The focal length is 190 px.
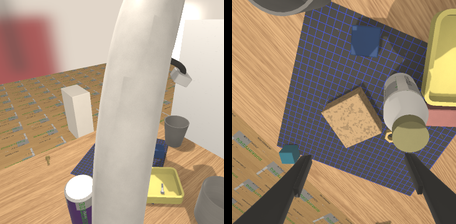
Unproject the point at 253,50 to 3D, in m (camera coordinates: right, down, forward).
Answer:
(-0.133, -0.091, 0.293)

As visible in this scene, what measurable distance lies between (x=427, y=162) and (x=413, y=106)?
193 millimetres

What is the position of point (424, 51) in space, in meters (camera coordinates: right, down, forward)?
(0.108, -0.081, 0.242)

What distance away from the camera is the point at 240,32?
0.286 metres

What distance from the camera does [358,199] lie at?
0.386 meters

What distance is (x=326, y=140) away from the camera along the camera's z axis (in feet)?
1.101

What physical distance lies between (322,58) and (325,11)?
0.060 m

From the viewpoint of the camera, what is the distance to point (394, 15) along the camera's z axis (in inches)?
9.17

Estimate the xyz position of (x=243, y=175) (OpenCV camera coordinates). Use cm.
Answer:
(-92.6, 59.4, 184.6)

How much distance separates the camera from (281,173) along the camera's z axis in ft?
5.715

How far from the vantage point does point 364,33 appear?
218mm

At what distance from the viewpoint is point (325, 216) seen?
1.889 metres

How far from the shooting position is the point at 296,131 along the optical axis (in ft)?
1.117

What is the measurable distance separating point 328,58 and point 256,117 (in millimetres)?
174

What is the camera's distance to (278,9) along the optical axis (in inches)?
7.17
